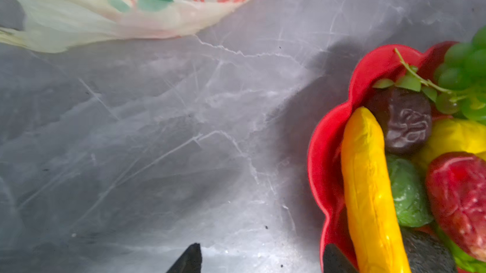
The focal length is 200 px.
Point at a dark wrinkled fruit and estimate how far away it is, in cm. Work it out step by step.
Pixel: (401, 107)
Opposite edges: (389, 87), (418, 148)
Span in the image = √((418 − 389)² + (148 − 87)²) = 68 px
Real span ≈ 5.2 cm
Depth = focal length × real span ÷ span in the image = 200 × 5.2 ÷ 68 = 15.3 cm
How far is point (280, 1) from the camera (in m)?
0.217
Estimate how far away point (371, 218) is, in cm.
12.9
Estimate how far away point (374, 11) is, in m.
0.235
